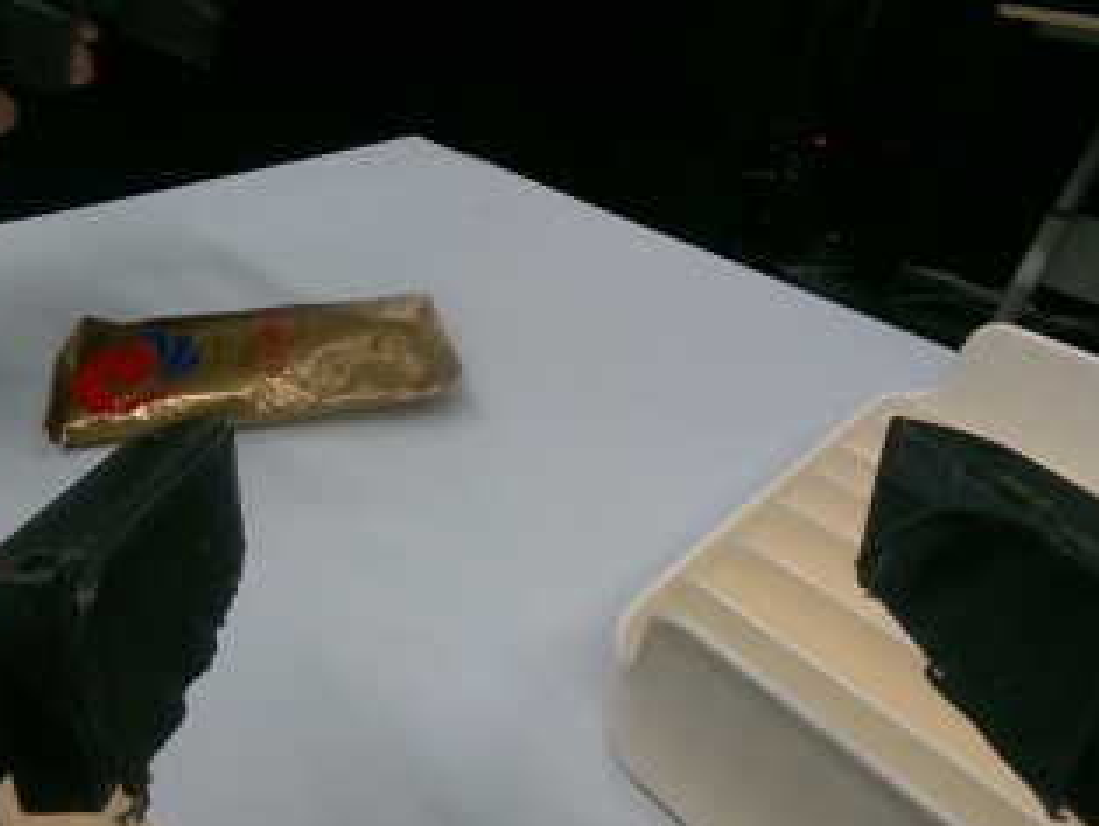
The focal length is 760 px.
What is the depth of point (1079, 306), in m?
1.724
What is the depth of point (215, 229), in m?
0.560
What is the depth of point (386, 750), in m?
0.245
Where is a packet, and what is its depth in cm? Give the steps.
Position in the image: (288, 362)
Edges: (52, 386), (445, 341)
Size in pixels = √((445 − 52)² + (386 − 341)²) = 396 px
Real size ≈ 19.2 cm
Distance from the camera = focal length × real size ÷ size in pixels = 760 × 19.2 ÷ 396 = 36.8 cm
